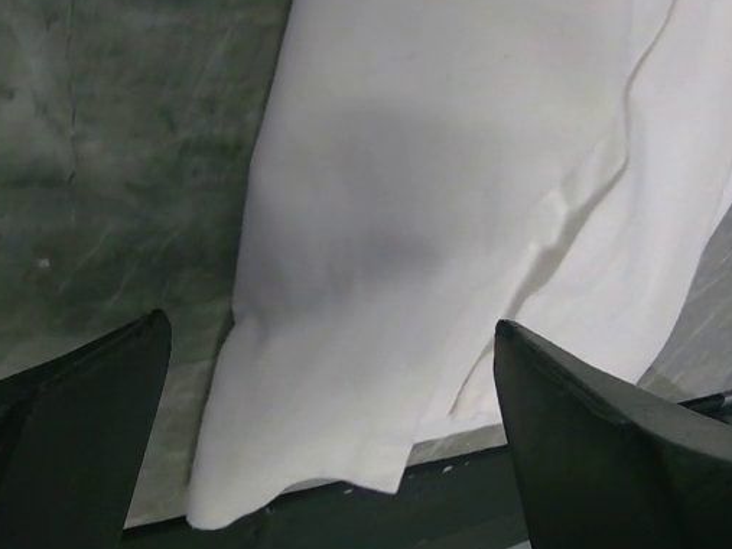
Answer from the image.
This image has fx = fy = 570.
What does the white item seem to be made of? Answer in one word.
Fabric
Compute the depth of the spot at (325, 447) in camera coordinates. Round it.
22 centimeters
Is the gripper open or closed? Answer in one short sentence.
The gripper is open.
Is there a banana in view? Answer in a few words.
No, there isn't.
